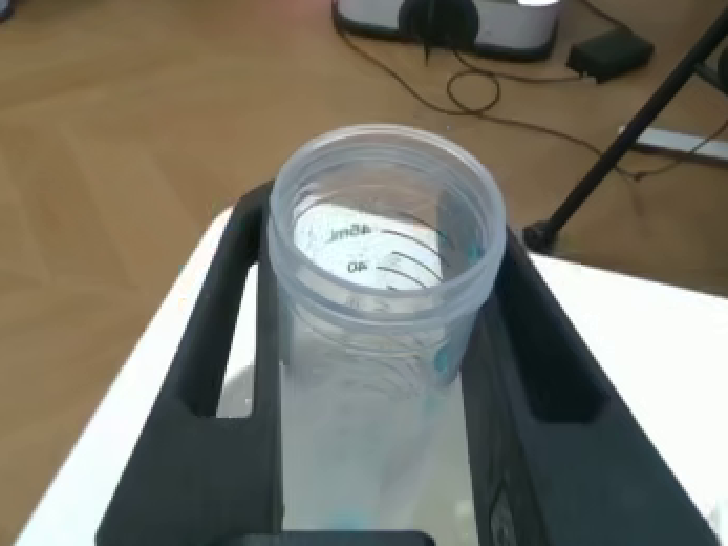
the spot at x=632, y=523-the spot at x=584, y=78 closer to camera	the spot at x=632, y=523
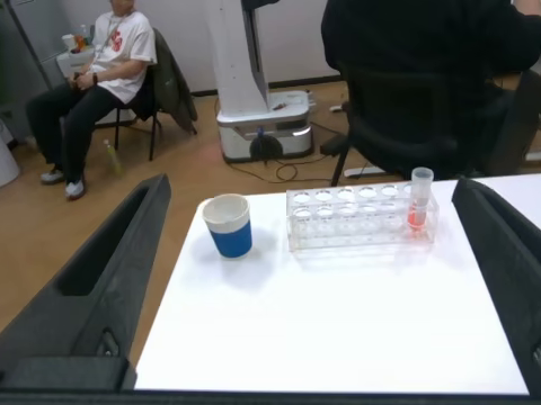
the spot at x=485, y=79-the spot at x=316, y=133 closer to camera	the spot at x=485, y=79
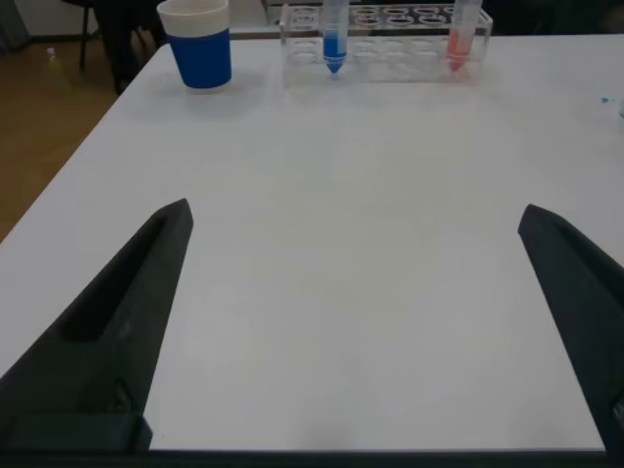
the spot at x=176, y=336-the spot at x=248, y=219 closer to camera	the spot at x=176, y=336
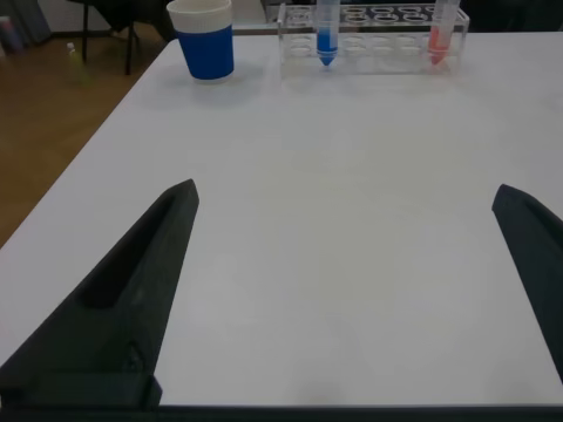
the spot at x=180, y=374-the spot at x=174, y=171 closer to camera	the spot at x=180, y=374
